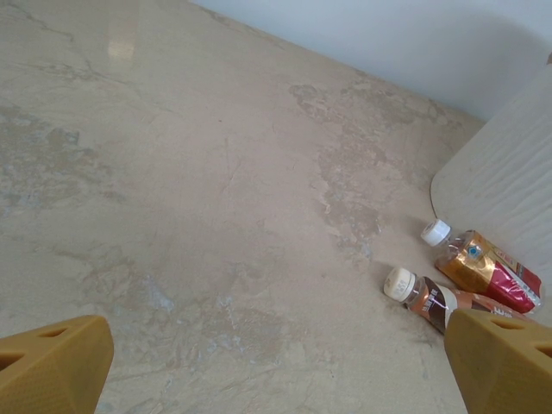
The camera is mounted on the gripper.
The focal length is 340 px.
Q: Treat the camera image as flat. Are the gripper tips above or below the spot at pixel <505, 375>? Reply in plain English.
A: The gripper tips appear above the spot at pixel <505, 375> in the camera image.
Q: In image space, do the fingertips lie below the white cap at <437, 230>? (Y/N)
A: Y.
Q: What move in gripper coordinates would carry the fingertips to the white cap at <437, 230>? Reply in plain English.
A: Go 186 mm to the right, 123 mm down and 263 mm forward.
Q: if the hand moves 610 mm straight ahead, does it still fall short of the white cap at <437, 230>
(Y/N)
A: N
